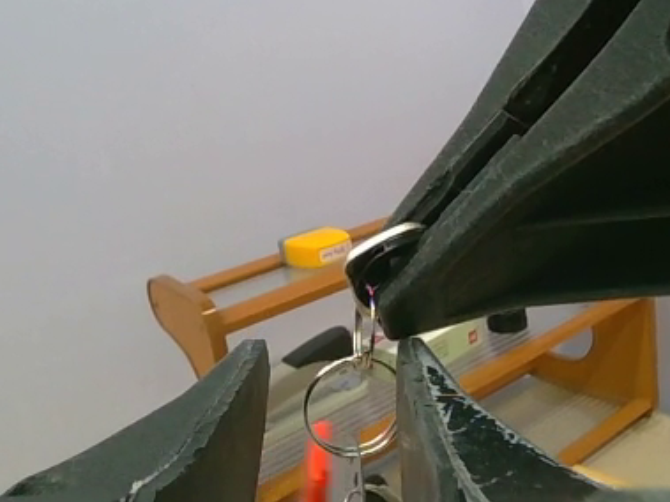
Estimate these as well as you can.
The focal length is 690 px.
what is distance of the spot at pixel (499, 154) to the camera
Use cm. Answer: 12.4 centimetres
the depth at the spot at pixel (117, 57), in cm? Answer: 58.9 centimetres
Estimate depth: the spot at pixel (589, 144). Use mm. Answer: 106 millimetres
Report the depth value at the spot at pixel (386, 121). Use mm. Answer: 750 millimetres
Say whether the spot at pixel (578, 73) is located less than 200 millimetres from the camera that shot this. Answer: Yes
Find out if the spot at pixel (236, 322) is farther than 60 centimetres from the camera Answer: No
